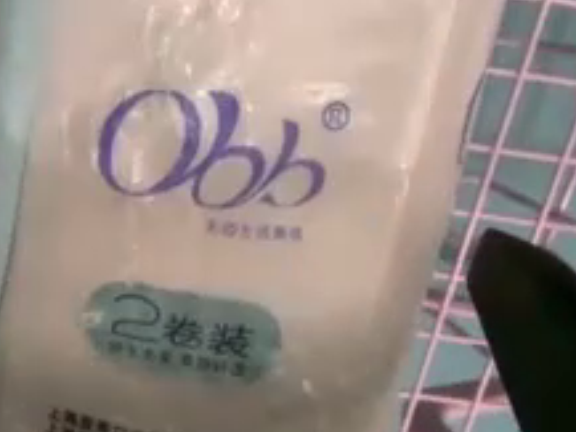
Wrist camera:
Tell me the distance between the camera and the spot at (187, 144). Round it. Reply in plain English.
Somewhere near 11 cm.

Tell me the distance between the camera and the spot at (17, 247). Round it. Reply in plain English.
Somewhere near 11 cm.

Tell me the distance between the camera and the spot at (362, 189). Round it. Reply in plain English.
Somewhere near 11 cm.

Tell me the distance between the camera and the spot at (173, 99). Round it. Reply in plain English.
Somewhere near 11 cm.

Tell me the distance between the camera and the spot at (11, 279). Round it. Reply in plain English.
Somewhere near 12 cm.

